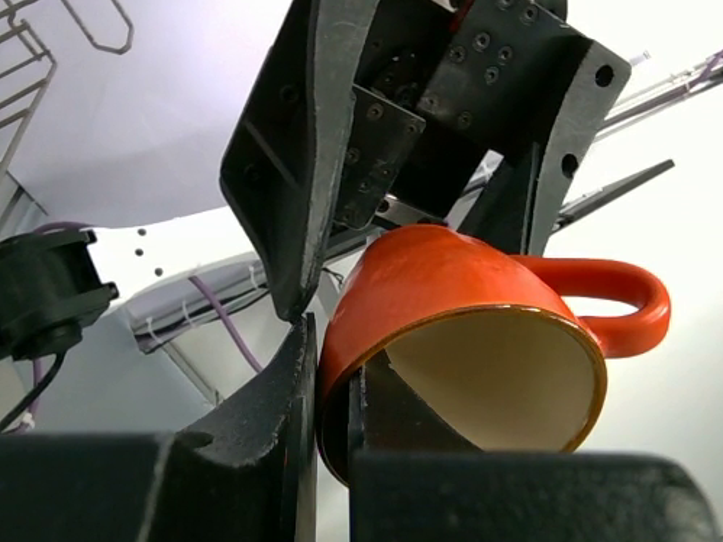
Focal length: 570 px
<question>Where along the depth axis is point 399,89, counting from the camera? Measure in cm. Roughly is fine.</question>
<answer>Approx. 20 centimetres.</answer>
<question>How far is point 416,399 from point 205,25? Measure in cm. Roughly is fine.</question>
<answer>Approx. 64 centimetres.</answer>
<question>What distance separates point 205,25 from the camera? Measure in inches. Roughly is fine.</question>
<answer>Approx. 25 inches.</answer>
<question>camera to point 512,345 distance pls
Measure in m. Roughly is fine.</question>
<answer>Approx. 0.14 metres.</answer>
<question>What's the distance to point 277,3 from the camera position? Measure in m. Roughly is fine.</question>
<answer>Approx. 0.63 metres.</answer>
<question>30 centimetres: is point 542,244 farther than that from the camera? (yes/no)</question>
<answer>No.</answer>
